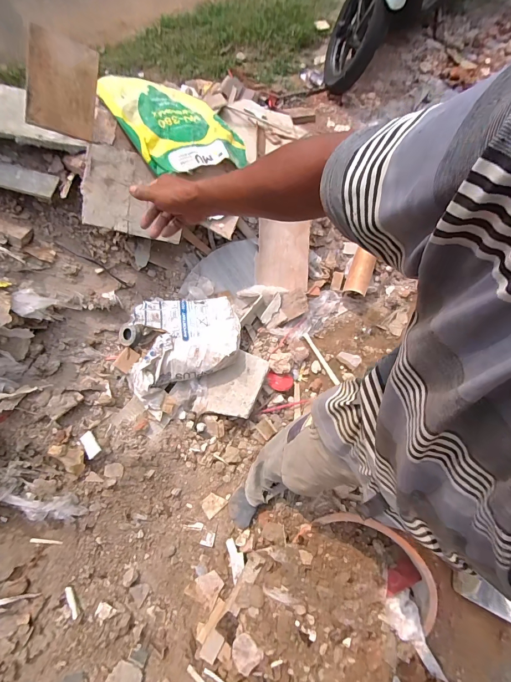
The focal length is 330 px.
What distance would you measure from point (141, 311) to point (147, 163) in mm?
465

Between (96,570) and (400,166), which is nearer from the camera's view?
(400,166)

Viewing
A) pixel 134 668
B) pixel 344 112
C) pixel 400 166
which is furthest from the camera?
pixel 344 112

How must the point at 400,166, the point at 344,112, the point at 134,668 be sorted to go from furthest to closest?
the point at 344,112 > the point at 134,668 > the point at 400,166

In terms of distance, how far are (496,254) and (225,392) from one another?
3.454 feet

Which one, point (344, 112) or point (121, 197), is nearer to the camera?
point (121, 197)

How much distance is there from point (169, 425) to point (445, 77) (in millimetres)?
2143

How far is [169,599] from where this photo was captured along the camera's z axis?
1.053m

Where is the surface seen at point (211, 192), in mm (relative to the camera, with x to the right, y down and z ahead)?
(-62, -210, 464)

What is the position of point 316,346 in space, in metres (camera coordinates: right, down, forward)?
(0.246, 0.024, 1.331)

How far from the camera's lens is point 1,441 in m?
0.916

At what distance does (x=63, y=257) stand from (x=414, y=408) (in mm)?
1114

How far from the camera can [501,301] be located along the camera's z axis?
18.0 cm

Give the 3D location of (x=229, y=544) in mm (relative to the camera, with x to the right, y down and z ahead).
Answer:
(-83, 656, 1060)

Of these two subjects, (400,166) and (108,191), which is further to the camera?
(108,191)

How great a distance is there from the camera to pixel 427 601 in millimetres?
947

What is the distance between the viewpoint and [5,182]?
0.907 meters

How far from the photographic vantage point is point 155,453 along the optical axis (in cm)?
110.1

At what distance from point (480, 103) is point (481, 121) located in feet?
0.053

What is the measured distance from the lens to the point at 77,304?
108.0 cm

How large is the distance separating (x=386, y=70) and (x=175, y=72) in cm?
108.4

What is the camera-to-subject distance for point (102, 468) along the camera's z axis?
1037 mm

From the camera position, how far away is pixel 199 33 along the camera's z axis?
1793 millimetres
